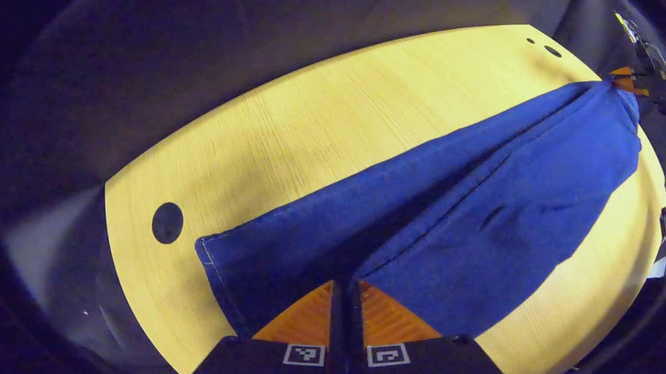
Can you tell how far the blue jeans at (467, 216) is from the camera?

7.2 inches

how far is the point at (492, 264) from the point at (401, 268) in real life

3.5 inches

